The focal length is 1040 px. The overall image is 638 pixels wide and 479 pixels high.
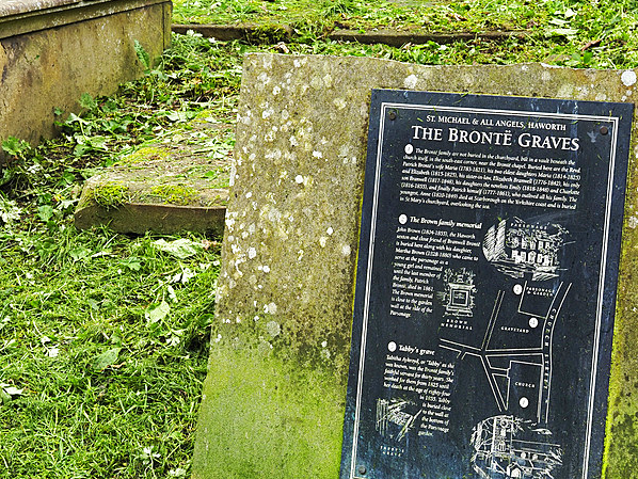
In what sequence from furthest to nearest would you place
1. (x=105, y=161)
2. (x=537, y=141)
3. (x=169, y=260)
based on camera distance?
(x=105, y=161), (x=169, y=260), (x=537, y=141)

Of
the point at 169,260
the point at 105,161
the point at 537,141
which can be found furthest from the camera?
the point at 105,161

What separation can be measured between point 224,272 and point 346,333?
360mm

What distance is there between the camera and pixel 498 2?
21.7ft

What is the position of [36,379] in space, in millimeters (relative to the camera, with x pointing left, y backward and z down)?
(927, -3409, 459)

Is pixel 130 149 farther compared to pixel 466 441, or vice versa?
pixel 130 149

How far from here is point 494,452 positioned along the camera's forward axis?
2458 millimetres

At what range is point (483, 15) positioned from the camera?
6292 mm

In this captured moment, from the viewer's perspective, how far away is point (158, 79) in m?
5.59

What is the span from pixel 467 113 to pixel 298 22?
159 inches

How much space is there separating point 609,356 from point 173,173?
8.14 feet

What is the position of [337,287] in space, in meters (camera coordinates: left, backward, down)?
(-0.05, -2.59, 0.12)

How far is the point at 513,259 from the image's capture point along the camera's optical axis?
8.03ft

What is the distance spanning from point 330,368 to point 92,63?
10.0 feet

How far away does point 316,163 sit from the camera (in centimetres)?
260

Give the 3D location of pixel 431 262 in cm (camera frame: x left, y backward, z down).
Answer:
(-27, -250, 6)

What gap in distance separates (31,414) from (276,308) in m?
1.08

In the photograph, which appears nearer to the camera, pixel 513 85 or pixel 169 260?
pixel 513 85

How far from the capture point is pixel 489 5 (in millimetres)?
6537

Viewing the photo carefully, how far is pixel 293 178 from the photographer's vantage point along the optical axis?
8.59 feet

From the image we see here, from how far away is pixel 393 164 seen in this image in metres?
2.53

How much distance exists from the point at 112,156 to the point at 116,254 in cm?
84

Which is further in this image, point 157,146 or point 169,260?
point 157,146
